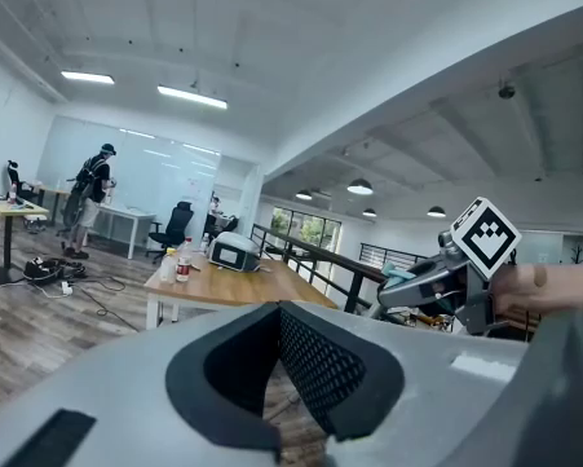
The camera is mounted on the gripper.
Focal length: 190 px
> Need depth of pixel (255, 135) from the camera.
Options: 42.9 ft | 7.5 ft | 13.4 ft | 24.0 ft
13.4 ft
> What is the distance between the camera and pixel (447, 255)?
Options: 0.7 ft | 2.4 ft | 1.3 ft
0.7 ft
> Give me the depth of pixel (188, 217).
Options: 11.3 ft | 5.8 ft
11.3 ft
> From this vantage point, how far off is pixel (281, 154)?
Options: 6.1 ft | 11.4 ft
11.4 ft
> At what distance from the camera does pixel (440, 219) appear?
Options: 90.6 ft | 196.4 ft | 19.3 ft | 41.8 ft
19.3 ft
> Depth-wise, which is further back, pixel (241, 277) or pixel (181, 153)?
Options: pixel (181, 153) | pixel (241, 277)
pixel (181, 153)
